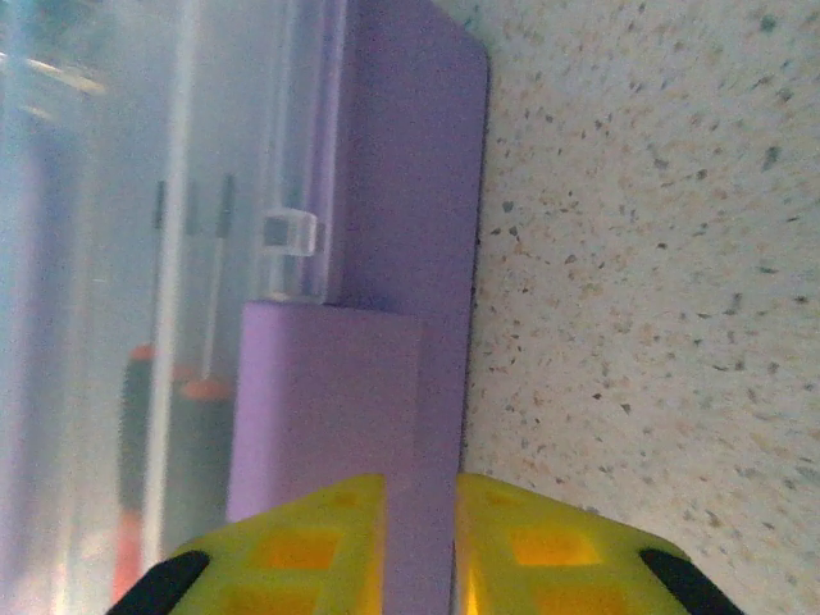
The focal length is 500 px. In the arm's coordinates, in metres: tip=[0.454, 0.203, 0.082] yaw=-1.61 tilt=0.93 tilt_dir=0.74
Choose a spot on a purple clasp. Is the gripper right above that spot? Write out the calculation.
Purple clasp: at (327, 397)
Spot straight below the gripper: (582, 459)
Gap right in the picture ≈ -0.025 m
Gap up in the picture ≈ 0.018 m
Picture right, in the arm's axes = (cos(yaw), sin(yaw)) = (cos(-1.61), sin(-1.61)) = (-0.039, -0.999)
Picture up, in the arm's axes = (-sin(yaw), cos(yaw)) = (0.999, -0.039)
Move = gap right × picture right + gap up × picture up = -0.025 × (-0.039, -0.999) + 0.018 × (0.999, -0.039) = (0.019, 0.024) m
Target = tip + move = (0.454, 0.203) + (0.019, 0.024) = (0.473, 0.227) m
Length of the move = √(0.019² + 0.024²) = 0.031 m
Lined up (within 0.02 m)? 0.031 ≥ 0.02, so no
